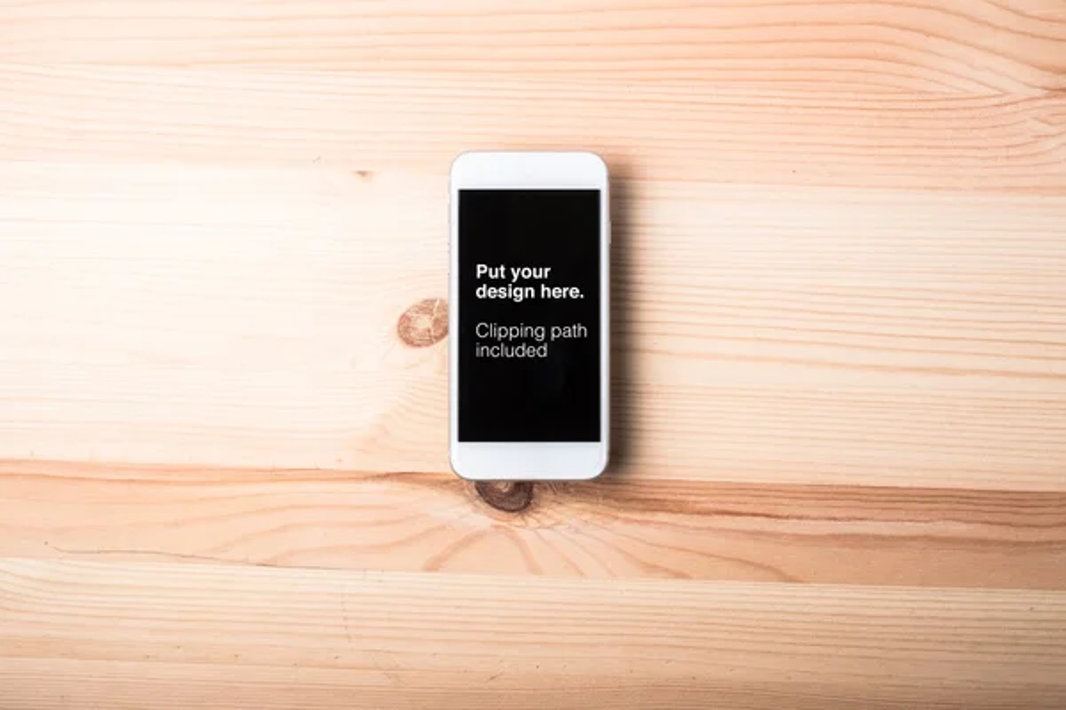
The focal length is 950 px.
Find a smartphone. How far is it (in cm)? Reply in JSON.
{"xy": [528, 316], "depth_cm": 40.1}
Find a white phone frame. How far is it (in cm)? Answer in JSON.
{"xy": [530, 453], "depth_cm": 40.1}
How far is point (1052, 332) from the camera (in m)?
0.413
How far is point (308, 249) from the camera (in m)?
0.413
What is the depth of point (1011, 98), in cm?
41.0
